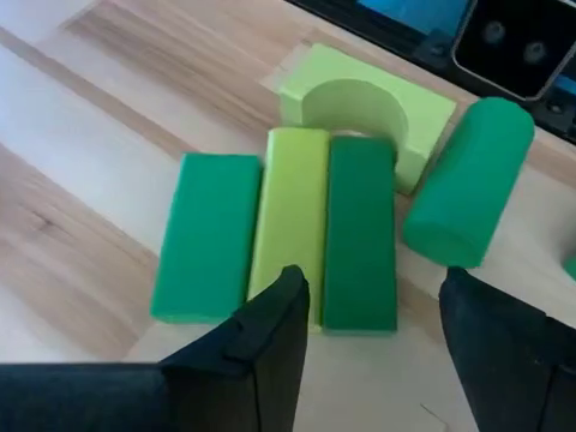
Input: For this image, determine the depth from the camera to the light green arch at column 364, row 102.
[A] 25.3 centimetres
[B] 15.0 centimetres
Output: [B] 15.0 centimetres
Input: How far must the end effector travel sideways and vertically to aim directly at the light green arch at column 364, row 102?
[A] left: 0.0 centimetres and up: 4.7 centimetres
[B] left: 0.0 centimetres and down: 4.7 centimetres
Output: [A] left: 0.0 centimetres and up: 4.7 centimetres
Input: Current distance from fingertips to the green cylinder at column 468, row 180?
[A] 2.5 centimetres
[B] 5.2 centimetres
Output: [B] 5.2 centimetres
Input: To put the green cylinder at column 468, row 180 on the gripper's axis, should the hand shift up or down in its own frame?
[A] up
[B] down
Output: [A] up
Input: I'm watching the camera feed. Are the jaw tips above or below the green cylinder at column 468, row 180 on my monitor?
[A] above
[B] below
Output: [B] below
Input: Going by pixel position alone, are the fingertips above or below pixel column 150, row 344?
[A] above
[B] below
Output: [A] above
